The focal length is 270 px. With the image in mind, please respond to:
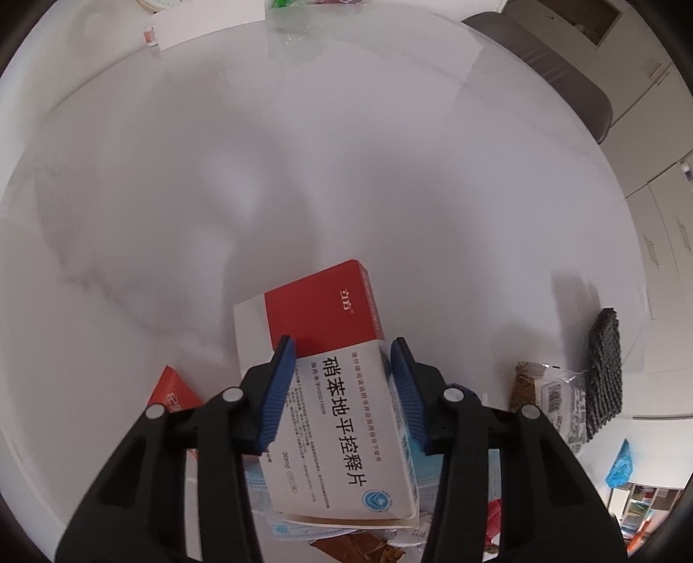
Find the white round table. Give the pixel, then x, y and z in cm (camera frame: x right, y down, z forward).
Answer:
(347, 173), at (0.4, -8.5, 19.9)

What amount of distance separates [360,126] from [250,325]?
0.19 meters

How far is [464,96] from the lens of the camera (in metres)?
0.25

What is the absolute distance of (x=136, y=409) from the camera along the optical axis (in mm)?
137

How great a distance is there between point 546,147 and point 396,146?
25.3 centimetres

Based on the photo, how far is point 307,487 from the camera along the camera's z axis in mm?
102

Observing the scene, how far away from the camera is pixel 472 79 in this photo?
27.1 cm

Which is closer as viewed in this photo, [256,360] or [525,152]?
[256,360]

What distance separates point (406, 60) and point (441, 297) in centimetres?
32.3

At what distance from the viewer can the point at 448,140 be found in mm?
223

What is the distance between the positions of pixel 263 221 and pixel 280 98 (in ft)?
0.48

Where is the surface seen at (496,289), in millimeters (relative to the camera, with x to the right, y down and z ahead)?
(125, 6, 188)

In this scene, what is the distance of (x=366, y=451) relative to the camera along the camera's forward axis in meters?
0.10

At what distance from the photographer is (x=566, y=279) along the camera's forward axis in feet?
0.66

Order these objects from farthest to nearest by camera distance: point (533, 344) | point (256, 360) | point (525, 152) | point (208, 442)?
point (525, 152)
point (533, 344)
point (256, 360)
point (208, 442)

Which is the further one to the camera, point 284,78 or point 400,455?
point 284,78

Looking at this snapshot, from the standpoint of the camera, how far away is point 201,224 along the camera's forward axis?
177 mm

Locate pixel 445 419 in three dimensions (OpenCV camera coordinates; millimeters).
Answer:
(32, 42, 69)
